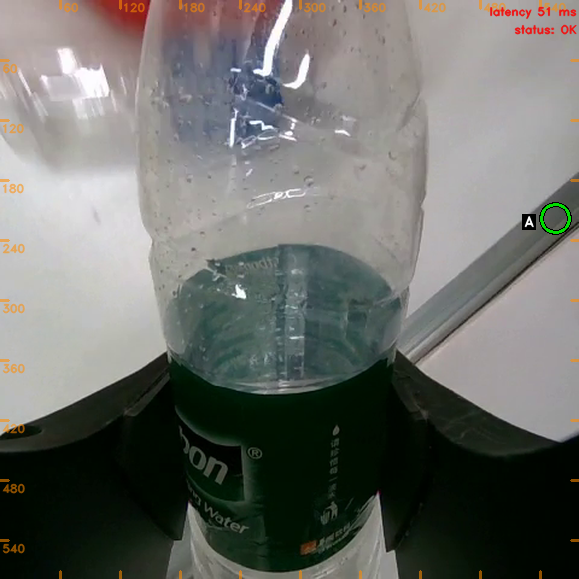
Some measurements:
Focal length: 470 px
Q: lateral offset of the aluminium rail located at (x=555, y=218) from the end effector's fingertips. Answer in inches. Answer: 8.5in right or so.
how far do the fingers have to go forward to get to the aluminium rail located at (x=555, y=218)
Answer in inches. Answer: 8.9in from the fingertips.
